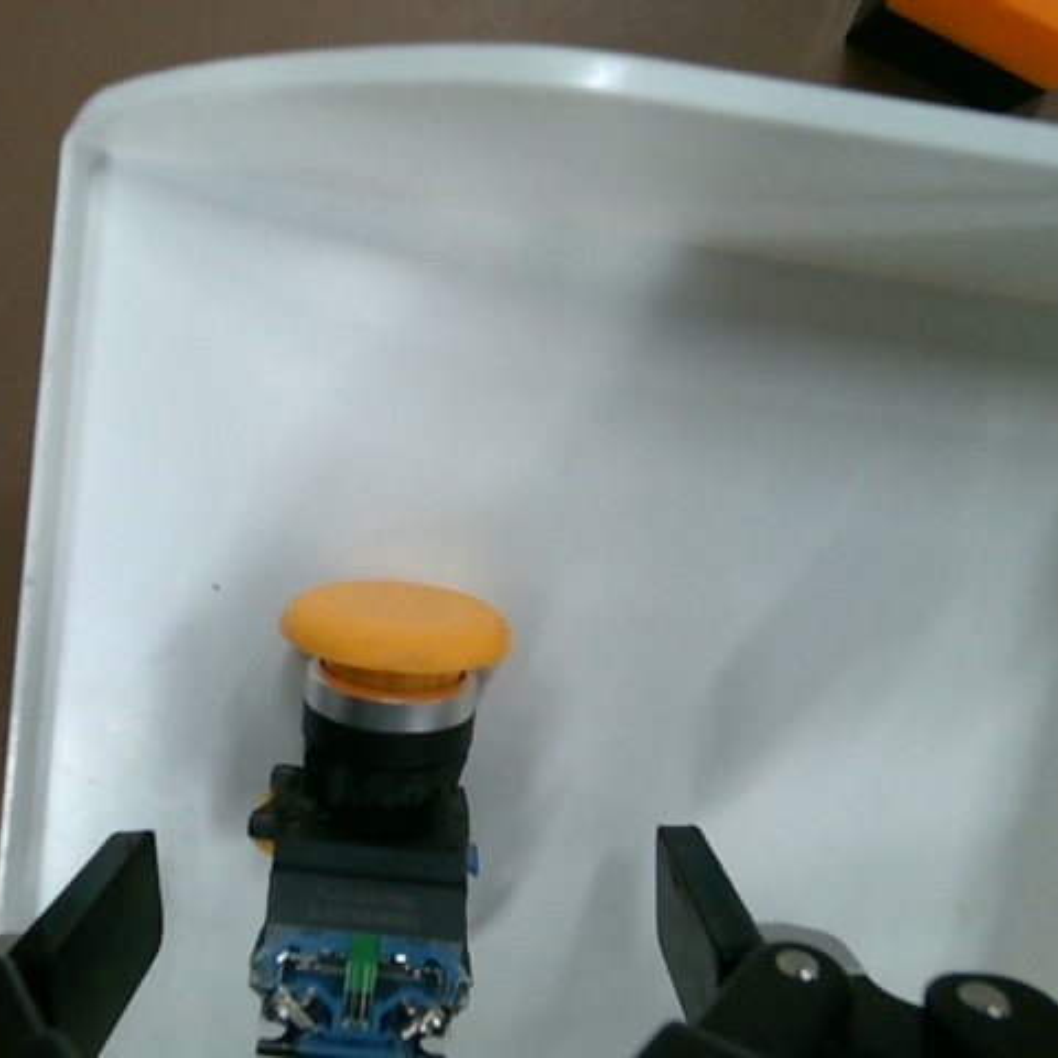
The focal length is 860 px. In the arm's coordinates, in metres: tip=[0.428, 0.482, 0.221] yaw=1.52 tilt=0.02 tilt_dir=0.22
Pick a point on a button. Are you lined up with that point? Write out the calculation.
Button: pixel (389, 761)
Going straight down, the gripper lands at: (407, 842)
Offset right in the image ≈ -0.002 m
Offset up in the image ≈ 0.022 m
Image right, in the arm's axes = (cos(yaw), sin(yaw)) = (cos(1.52), sin(1.52)) = (0.051, 0.999)
Image up, in the arm's axes = (-sin(yaw), cos(yaw)) = (-0.999, 0.051)
Move = offset right × image right + offset up × image up = -0.002 × (0.051, 0.999) + 0.022 × (-0.999, 0.051) = (-0.022, -0.001) m
Goal = tip + move = (0.428, 0.482) + (-0.022, -0.001) = (0.406, 0.481) m
Length of the move = √((-0.022)² + (-0.001)²) = 0.022 m
Lined up (within 0.02 m)? 0.022 ≥ 0.02, so no
